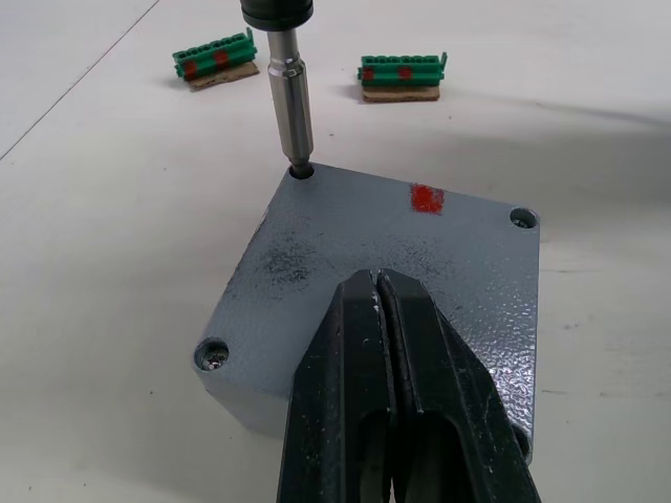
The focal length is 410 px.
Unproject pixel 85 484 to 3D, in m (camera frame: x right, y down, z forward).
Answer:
(-0.076, 0.070, 0.122)

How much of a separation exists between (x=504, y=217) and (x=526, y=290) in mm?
24

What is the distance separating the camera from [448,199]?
0.398ft

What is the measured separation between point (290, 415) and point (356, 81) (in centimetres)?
22.6

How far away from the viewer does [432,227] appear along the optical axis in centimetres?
11.4

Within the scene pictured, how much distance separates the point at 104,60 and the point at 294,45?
0.22m

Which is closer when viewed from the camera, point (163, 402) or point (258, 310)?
point (258, 310)

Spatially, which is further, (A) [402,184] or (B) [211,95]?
(B) [211,95]

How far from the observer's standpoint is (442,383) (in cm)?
6.1

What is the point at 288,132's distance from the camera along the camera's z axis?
129mm

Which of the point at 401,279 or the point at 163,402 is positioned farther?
the point at 163,402

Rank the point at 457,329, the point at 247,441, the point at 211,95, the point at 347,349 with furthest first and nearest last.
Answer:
the point at 211,95 → the point at 247,441 → the point at 457,329 → the point at 347,349

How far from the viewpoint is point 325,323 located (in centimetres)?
8.3

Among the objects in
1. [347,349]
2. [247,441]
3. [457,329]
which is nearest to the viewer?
[347,349]

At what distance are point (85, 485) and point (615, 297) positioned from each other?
0.20m

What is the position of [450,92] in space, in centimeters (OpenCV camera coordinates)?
(6.6, -9.3, 24.1)

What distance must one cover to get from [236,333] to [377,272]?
3.7 cm

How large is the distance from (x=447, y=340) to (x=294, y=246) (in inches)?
1.98

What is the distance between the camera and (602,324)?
15.4cm

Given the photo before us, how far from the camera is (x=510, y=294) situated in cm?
10.3

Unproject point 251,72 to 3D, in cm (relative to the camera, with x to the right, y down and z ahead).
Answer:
(-5.2, -10.7, 24.7)

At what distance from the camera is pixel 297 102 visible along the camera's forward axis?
121mm

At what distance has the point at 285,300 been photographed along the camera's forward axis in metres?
0.10
